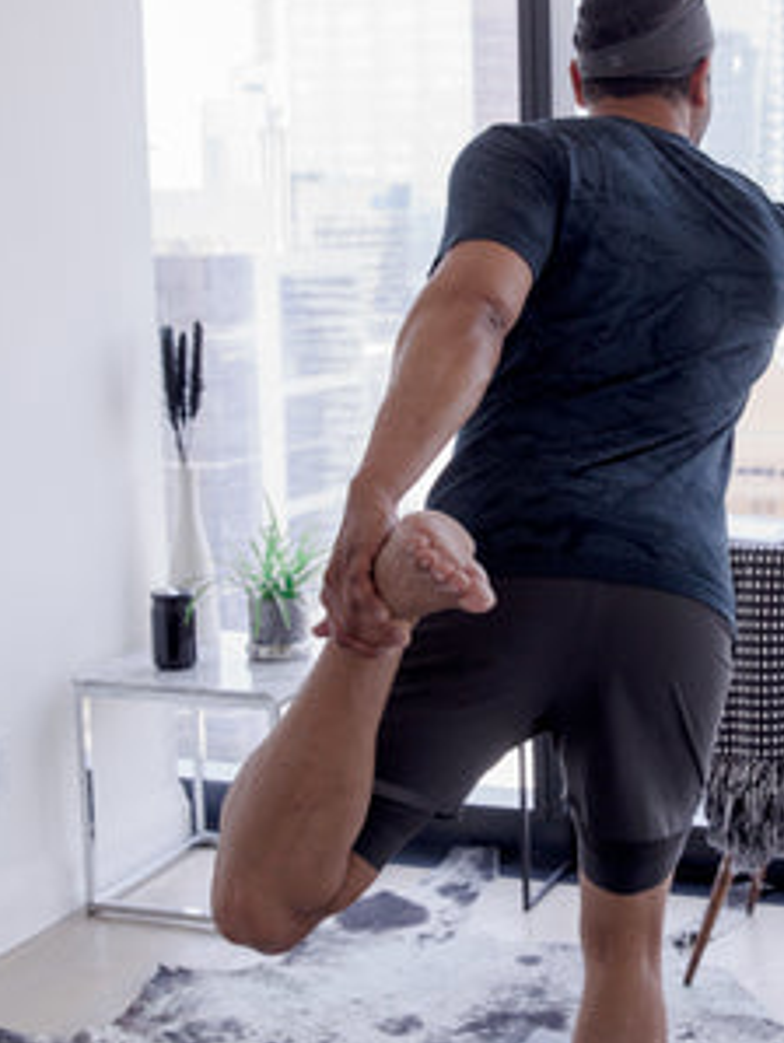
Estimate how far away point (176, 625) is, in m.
3.490
